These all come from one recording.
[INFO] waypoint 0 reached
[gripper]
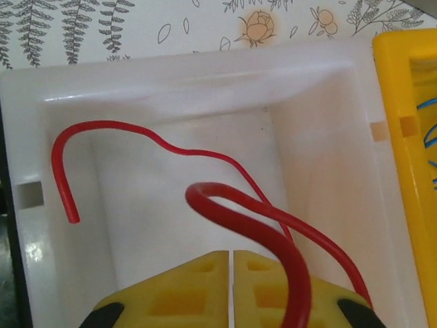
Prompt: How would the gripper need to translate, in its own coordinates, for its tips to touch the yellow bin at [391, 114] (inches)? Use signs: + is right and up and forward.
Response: (2.2, 1.3, 1.5)

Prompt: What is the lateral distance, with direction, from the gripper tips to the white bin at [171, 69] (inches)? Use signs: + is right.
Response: -0.7

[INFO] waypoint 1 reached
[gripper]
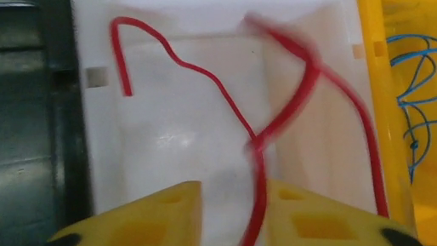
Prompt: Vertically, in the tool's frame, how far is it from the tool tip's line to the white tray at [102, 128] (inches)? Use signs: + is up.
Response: 0.3

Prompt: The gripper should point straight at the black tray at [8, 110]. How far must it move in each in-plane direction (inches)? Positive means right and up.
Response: (-2.7, 0.7)

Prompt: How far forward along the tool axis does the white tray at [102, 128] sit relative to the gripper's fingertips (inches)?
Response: 0.8

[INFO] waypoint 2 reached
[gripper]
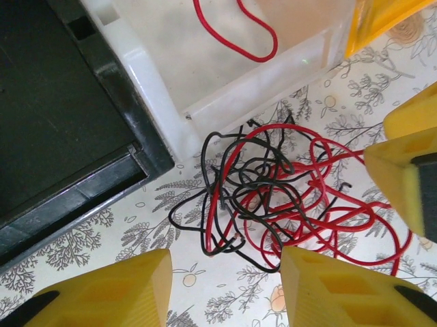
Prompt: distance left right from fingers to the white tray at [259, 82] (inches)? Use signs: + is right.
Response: 0.7

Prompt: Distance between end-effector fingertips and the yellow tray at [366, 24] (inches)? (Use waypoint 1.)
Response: 4.1

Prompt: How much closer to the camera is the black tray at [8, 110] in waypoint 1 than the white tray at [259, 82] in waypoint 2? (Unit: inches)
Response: 1.5

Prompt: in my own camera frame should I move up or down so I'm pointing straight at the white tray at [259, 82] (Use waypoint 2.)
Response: up

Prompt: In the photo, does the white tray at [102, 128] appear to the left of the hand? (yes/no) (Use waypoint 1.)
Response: Yes.

